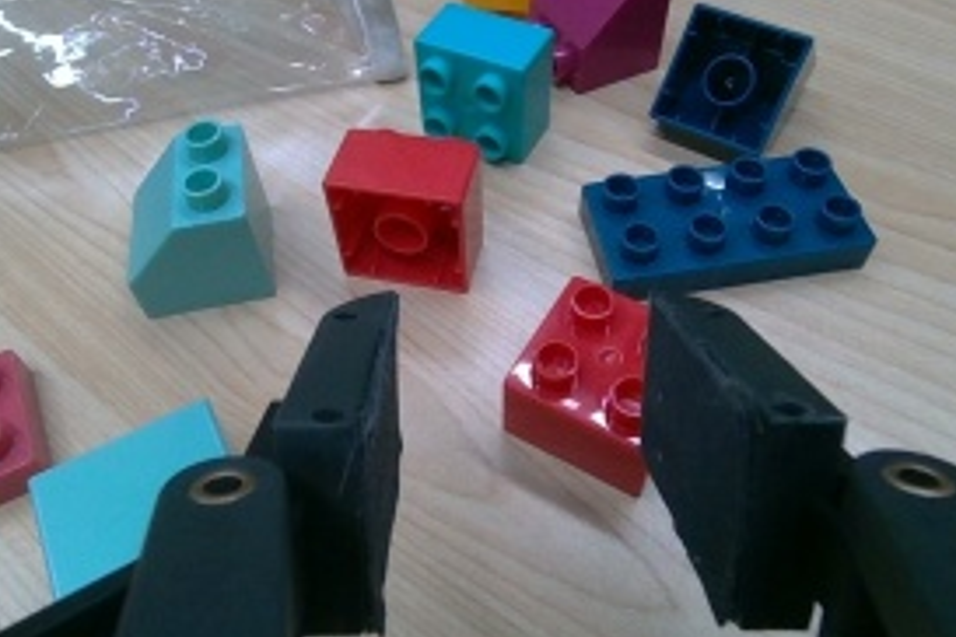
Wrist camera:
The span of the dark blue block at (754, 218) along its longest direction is 63 mm.
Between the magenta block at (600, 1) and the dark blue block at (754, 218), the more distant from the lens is the magenta block.
